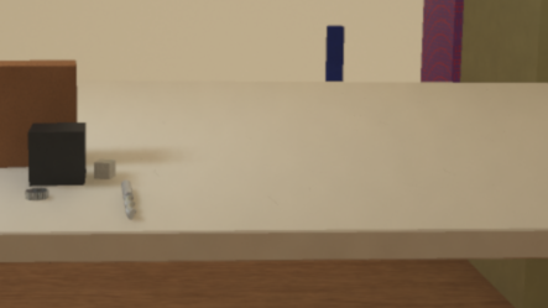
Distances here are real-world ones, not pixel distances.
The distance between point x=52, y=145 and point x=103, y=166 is 7 centimeters.
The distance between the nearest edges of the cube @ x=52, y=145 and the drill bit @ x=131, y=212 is 5 centimeters.
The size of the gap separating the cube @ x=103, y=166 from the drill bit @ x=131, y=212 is 5 centimeters.
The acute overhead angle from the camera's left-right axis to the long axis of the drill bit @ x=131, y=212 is 78°.
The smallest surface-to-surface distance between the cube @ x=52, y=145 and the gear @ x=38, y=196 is 4 centimeters.
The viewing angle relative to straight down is 78°.
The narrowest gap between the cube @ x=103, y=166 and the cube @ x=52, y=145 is 1 centimeter.
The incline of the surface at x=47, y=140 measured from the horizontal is 90°.
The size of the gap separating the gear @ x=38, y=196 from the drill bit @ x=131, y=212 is 8 centimeters.
